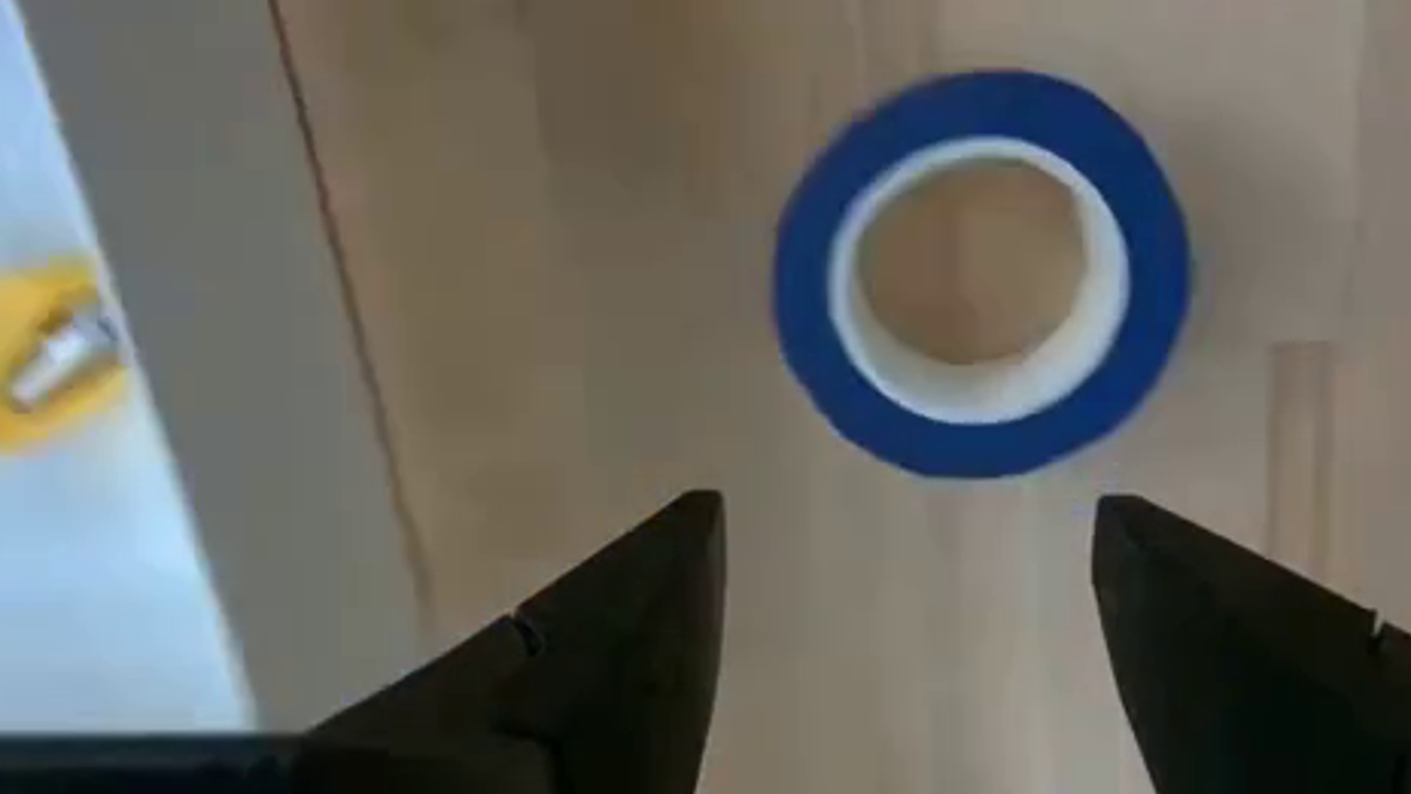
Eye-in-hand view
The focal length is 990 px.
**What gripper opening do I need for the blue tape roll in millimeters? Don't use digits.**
sixty-one millimetres

